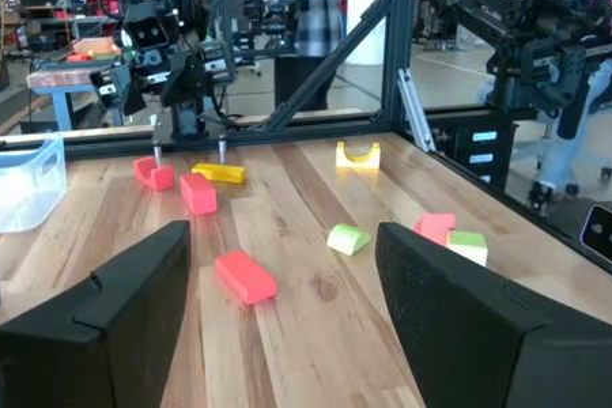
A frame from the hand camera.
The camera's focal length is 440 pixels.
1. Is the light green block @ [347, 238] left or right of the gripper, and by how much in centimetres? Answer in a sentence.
The side-to-side move that centers the gripper on the light green block @ [347, 238] is 8 centimetres to the right.
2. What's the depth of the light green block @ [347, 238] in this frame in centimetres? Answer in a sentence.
From where the picture was taken, the light green block @ [347, 238] is about 43 centimetres away.
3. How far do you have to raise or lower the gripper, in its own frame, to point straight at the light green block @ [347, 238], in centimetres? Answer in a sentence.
The TCP, moving up or down in the end effector's frame to center on the light green block @ [347, 238], needs to go 16 centimetres down.
